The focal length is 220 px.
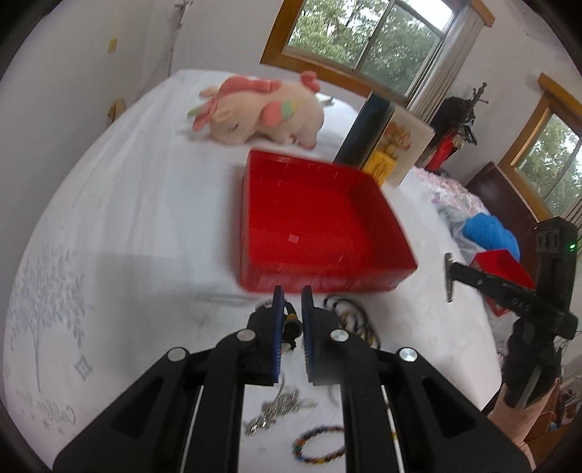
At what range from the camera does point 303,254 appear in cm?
33.1

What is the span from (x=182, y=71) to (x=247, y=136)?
841 mm

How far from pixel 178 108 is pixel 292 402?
2.367 feet

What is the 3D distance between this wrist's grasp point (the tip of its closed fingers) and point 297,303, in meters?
0.15

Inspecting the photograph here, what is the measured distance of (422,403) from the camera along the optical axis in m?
0.04

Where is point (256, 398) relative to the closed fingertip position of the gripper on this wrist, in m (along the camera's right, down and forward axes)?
(-0.038, 0.134, 0.061)

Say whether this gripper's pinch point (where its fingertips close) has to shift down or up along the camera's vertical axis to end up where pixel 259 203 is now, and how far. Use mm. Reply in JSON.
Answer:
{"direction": "up", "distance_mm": 95}

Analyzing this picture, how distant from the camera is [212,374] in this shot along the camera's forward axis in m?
0.06

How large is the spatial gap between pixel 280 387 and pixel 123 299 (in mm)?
210

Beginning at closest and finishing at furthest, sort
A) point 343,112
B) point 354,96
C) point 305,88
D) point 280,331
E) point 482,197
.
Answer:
point 280,331
point 305,88
point 343,112
point 354,96
point 482,197

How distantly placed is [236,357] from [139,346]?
0.20 metres

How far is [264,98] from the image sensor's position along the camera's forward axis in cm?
38.8

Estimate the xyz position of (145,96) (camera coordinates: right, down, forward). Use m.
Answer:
(-0.505, -0.494, 0.527)

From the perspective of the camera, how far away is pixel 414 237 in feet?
1.50

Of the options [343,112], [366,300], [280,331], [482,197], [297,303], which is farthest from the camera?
[482,197]

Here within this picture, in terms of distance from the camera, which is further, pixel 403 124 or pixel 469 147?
pixel 469 147

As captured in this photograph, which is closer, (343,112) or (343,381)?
(343,381)

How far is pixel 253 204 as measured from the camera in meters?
0.36

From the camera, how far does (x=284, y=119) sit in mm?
409

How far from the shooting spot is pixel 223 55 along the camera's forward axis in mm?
1208

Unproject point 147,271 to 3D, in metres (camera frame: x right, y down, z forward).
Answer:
(-0.181, 0.041, 0.236)

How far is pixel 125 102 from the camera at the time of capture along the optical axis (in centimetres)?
101.6

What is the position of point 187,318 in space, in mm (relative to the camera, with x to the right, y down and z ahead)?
(-119, 90, 222)

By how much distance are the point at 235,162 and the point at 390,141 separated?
0.37 metres

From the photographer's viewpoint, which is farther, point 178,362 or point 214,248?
point 214,248

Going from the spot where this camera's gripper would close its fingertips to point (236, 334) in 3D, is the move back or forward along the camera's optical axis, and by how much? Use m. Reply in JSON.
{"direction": "back", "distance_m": 0.052}

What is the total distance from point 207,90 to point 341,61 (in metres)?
1.78
